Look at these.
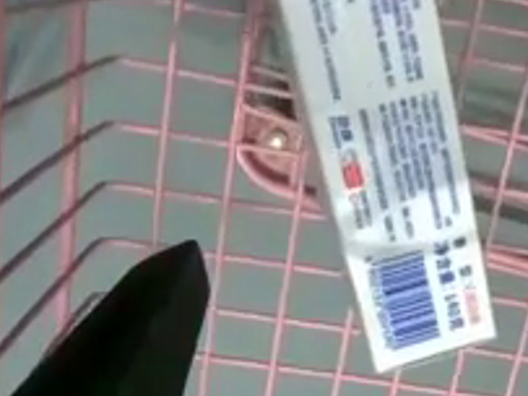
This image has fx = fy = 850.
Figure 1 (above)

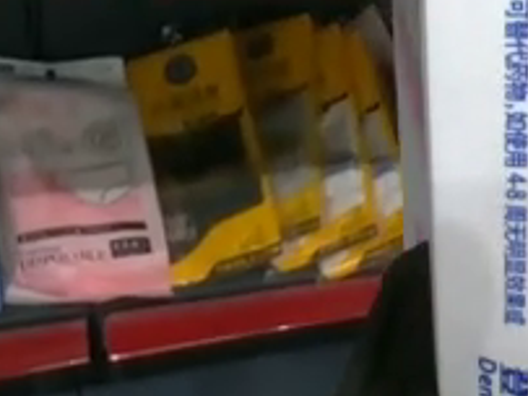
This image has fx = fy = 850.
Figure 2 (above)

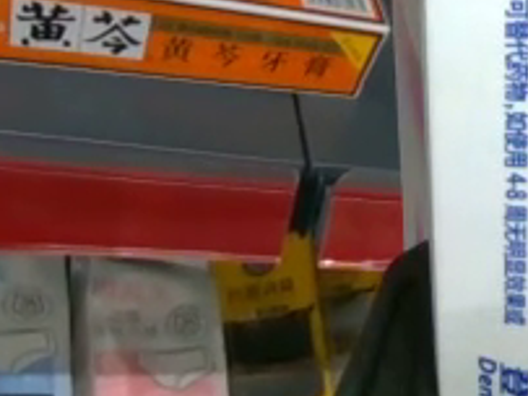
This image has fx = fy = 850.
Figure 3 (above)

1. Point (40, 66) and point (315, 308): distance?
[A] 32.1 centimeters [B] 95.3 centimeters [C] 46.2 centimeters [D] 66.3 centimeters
C
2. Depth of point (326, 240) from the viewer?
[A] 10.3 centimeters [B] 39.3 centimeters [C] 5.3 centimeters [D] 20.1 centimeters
B
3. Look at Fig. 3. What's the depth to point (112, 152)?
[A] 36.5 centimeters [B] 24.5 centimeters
A
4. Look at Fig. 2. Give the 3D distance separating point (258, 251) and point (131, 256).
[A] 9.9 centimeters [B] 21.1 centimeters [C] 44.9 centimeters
A
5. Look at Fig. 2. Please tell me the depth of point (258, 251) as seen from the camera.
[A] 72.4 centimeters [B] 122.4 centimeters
A
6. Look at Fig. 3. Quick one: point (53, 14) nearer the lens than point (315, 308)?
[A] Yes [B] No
A
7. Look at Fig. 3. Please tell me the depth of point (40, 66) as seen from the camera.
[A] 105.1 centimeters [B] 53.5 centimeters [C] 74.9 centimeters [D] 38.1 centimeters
D
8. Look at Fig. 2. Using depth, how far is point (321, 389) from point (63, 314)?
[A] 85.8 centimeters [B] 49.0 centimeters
B
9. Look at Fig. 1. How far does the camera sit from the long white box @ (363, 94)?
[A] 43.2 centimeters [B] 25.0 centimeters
B
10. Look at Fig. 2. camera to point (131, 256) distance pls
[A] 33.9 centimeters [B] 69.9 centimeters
B
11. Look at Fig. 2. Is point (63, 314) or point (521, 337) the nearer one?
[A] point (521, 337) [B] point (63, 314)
A
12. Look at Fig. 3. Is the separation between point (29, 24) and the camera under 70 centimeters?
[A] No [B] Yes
B
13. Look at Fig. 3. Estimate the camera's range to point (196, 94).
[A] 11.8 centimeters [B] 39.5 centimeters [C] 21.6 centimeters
B
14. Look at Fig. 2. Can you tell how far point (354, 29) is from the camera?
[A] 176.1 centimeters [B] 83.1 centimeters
B
